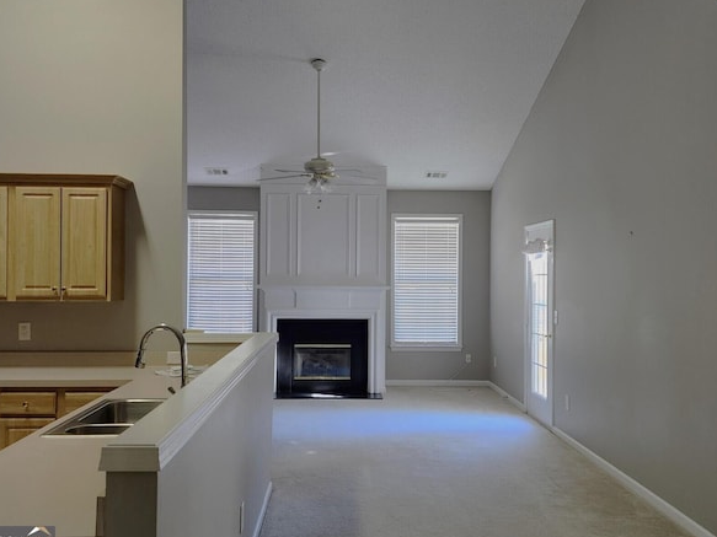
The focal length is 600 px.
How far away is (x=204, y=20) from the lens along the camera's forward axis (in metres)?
5.02

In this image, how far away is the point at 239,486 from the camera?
2624mm

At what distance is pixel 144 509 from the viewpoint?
4.36 ft

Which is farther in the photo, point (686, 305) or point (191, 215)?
point (191, 215)

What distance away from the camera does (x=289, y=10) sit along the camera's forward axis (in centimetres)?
494

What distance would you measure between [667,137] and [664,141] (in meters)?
0.04

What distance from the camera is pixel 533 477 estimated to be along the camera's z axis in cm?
444

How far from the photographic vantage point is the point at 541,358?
612 centimetres

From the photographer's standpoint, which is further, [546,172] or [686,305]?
[546,172]

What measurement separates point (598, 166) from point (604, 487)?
2.44 m

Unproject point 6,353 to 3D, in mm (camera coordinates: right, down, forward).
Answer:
(-2235, 539, 3815)

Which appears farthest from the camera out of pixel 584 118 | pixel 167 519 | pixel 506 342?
pixel 506 342

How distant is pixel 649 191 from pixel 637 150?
35 cm

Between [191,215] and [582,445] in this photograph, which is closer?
[582,445]

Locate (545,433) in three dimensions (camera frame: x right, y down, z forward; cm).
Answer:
(177, 156, 568)

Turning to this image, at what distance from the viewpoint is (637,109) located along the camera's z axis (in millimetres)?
4202

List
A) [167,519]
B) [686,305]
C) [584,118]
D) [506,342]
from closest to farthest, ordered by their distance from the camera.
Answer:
[167,519]
[686,305]
[584,118]
[506,342]

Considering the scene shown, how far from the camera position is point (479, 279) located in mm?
8177

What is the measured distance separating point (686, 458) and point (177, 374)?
2999mm

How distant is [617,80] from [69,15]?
152 inches

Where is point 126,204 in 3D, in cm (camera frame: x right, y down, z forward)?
(-149, -41, 383)

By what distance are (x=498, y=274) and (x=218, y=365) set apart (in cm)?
577

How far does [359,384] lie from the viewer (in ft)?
25.4
